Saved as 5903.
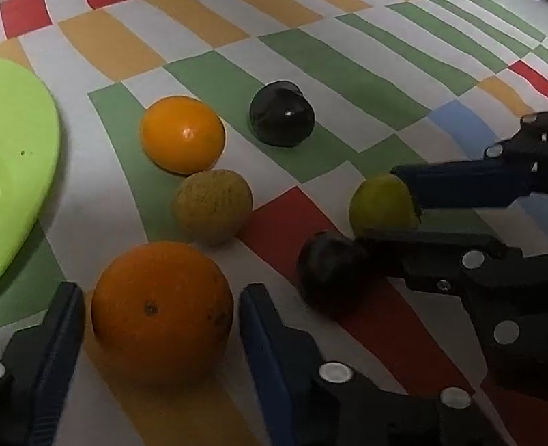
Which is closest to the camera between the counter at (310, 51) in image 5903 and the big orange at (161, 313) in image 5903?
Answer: The big orange
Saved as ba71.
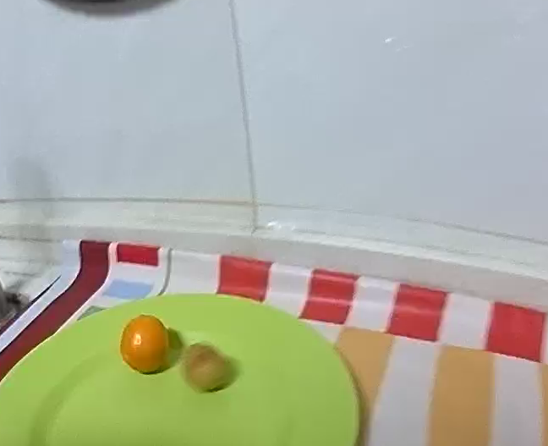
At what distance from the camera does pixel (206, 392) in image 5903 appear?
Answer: 0.120 metres
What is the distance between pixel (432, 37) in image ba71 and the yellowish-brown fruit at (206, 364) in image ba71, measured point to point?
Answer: 0.246 metres
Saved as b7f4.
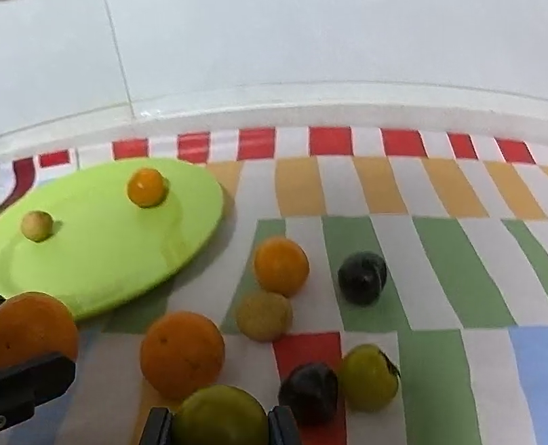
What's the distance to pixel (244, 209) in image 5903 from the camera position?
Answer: 0.148 metres
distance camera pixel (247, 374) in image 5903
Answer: 0.126 metres
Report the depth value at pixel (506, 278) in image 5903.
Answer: 0.101 metres
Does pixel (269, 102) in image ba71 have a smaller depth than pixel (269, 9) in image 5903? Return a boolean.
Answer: False
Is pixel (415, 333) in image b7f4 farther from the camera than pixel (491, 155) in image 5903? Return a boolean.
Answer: True
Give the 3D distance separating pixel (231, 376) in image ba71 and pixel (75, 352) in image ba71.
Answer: 0.107 metres
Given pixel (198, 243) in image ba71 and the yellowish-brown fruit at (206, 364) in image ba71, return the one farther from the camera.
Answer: Pixel (198, 243) in image ba71
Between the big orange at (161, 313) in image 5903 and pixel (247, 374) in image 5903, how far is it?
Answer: 0.041 metres
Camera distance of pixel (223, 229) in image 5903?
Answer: 0.145 metres
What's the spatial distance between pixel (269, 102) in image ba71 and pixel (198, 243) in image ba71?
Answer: 0.127 metres
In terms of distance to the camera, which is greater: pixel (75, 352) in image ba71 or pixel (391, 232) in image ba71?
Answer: Pixel (391, 232) in image ba71
